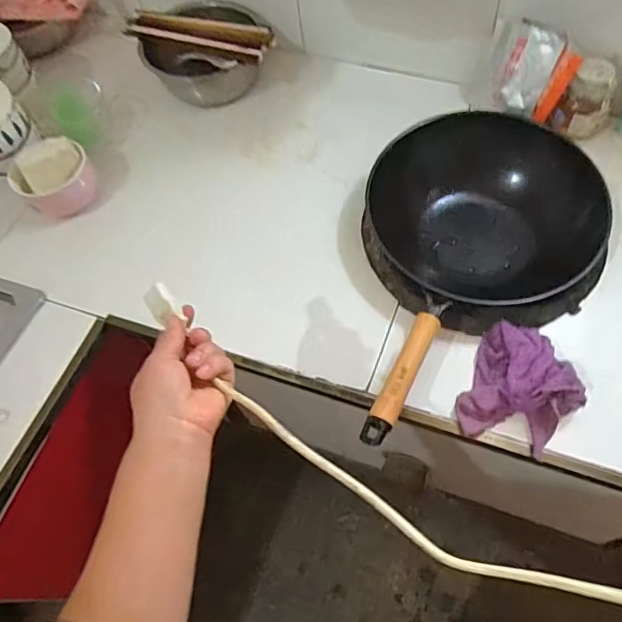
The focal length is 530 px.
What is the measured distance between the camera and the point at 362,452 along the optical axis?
3.562 ft

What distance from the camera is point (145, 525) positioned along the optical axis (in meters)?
0.382

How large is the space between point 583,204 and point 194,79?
0.663m

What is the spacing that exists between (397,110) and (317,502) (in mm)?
958

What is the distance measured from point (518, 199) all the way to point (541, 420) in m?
0.323

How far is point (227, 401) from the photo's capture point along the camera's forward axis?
1.478 feet

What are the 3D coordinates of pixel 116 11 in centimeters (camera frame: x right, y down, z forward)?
(-36.3, -56.6, 105.2)

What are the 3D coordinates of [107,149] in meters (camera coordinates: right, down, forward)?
(-0.329, -0.263, 0.906)

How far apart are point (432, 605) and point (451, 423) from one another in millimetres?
826

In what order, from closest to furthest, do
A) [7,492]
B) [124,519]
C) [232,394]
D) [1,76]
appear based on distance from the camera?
[124,519] → [232,394] → [7,492] → [1,76]

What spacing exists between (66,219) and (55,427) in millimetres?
326

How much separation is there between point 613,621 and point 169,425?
4.015 feet

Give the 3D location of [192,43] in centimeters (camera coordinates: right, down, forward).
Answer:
(-19.2, -44.2, 91.0)

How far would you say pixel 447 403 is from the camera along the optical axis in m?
0.630

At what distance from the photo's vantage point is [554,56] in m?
0.749

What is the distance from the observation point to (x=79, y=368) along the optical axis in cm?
74.4

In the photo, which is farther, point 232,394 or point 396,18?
point 396,18

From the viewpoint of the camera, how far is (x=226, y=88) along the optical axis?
88.8cm

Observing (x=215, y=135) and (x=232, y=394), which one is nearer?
(x=232, y=394)

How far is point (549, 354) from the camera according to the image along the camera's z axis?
60.3 cm

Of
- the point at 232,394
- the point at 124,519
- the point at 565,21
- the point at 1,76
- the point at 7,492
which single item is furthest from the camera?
the point at 1,76

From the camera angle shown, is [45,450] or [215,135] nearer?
[45,450]

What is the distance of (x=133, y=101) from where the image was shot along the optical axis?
0.965m
